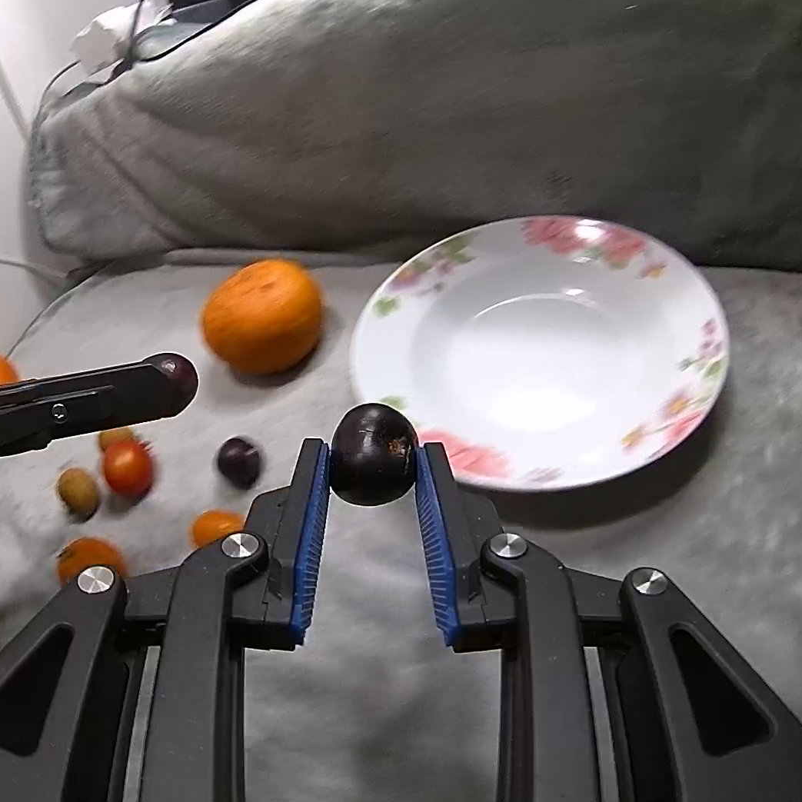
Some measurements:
Any idea how wide the large orange at (262, 317) is? Answer: Somewhere near 0.069 m.
I'd like to know the distance between the tomato at (125, 462) and the large orange at (262, 317). Answer: 0.111 m or so.
I want to know how far the grey cushion at (241, 150) is from the camera. Answer: Approximately 0.309 m.
